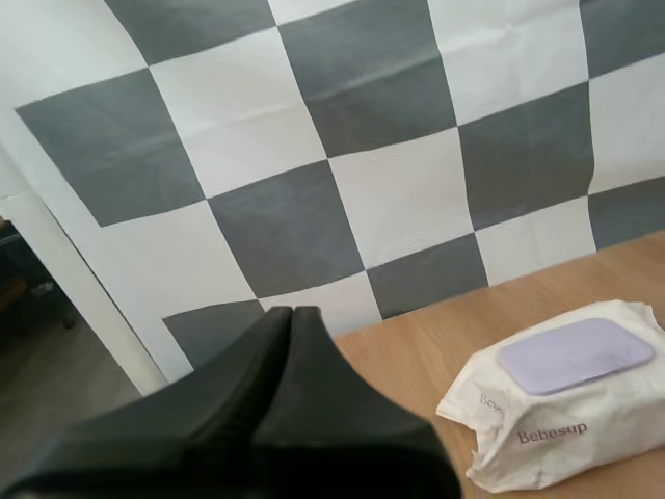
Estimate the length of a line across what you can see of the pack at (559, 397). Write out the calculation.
Real span ≈ 12.3 cm
Edge pixels: (534, 326), (585, 470)
Span in pixels = √((585 - 534)² + (470 - 326)²) = 153 px
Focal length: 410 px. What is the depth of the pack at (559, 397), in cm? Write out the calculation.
Depth = focal length · real span / span in pixels = 410 · 12.3 / 153 = 33.0 cm
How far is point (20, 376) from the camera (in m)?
1.766
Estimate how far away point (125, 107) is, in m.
0.437
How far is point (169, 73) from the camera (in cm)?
42.4
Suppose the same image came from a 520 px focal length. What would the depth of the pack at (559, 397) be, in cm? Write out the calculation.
Depth = focal length · real span / span in pixels = 520 · 12.3 / 153 = 41.8 cm
